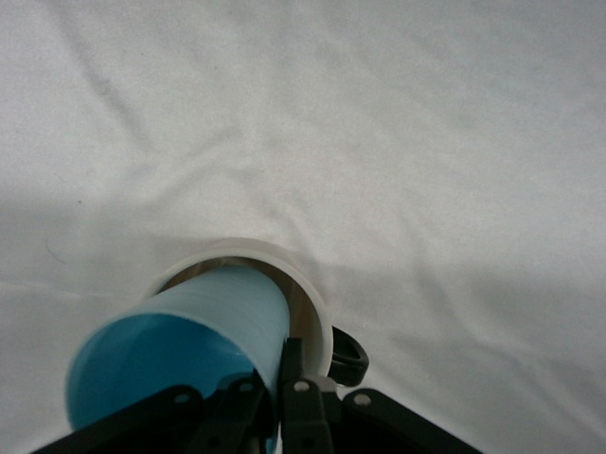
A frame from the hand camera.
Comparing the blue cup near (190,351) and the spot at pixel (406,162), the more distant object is the spot at pixel (406,162).
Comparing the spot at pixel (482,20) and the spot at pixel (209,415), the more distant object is the spot at pixel (482,20).
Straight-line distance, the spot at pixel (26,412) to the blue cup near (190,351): 151 millimetres.
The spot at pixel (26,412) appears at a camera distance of 246 millimetres.
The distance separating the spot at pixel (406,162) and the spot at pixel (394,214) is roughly 38 millimetres.
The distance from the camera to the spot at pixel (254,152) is 249 millimetres.
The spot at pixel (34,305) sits 241 millimetres from the camera.
